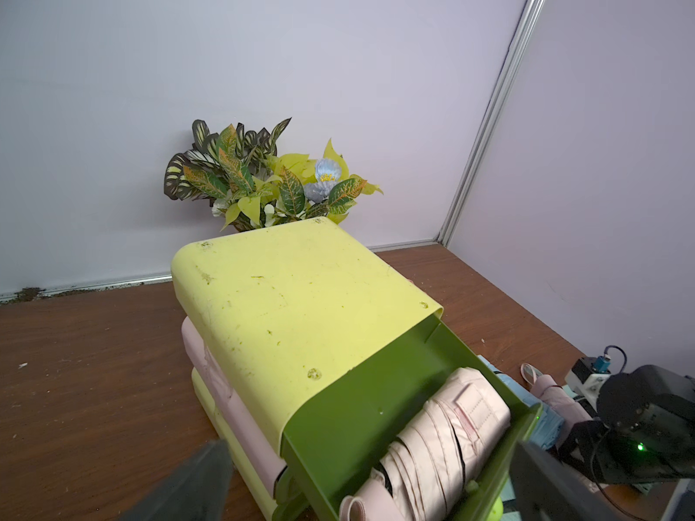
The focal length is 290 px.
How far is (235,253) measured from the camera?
0.282m

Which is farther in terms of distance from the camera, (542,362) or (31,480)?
(542,362)

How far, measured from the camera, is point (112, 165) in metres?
0.496

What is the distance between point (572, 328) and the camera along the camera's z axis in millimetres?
668

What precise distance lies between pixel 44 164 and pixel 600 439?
0.778m

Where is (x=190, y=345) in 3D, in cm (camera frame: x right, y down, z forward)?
(-16.3, 8.4, 30.9)

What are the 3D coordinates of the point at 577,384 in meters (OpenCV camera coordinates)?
(0.323, 0.161, 0.381)

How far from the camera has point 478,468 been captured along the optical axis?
0.693 feet

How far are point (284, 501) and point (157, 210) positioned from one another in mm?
509

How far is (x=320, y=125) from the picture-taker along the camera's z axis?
0.616m

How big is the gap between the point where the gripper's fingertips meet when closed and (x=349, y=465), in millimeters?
156

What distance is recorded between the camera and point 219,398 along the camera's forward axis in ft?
0.909

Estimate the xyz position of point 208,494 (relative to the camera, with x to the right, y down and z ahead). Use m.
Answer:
(-0.039, 0.061, 0.080)

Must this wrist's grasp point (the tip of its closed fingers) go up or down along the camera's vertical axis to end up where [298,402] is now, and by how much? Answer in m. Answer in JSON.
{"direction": "down", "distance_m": 0.028}

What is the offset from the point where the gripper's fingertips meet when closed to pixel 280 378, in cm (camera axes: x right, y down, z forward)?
(-5.0, 1.7, 10.3)

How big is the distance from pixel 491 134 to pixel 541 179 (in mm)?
183

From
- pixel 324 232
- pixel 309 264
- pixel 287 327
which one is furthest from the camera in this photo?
pixel 324 232

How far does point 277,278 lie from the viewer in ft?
0.873

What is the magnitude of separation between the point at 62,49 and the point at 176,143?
0.146m

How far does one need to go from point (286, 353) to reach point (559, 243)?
732 millimetres

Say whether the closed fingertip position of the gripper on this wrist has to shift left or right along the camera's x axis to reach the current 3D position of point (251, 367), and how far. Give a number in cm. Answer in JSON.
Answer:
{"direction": "left", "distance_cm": 7.1}

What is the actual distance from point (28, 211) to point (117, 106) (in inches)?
7.99

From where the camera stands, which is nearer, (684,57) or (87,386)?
(87,386)

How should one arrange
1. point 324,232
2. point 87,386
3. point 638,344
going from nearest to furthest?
point 324,232
point 87,386
point 638,344

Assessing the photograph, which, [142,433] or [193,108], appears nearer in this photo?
[142,433]

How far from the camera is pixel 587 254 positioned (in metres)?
0.631

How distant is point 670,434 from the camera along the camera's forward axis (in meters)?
0.223
